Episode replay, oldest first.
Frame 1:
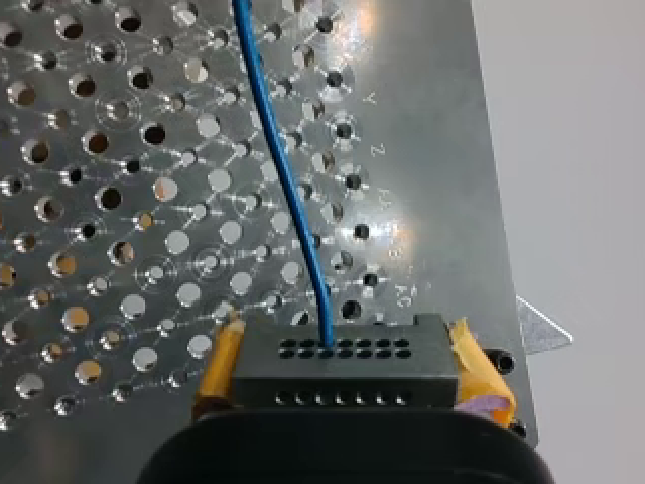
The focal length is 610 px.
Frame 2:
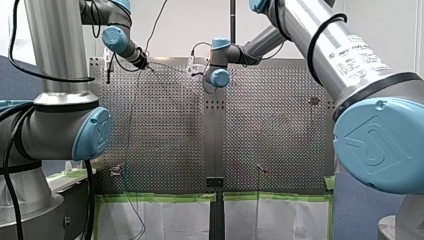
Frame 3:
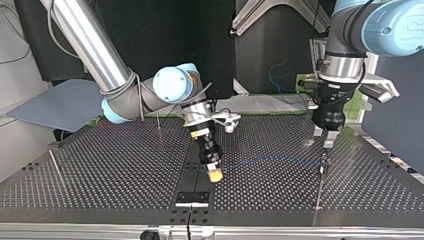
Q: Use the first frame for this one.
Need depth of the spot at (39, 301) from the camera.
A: 8.6 in
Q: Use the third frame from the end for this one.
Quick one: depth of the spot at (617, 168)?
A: 11.6 in
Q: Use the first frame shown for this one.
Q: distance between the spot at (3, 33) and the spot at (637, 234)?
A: 11.3 in
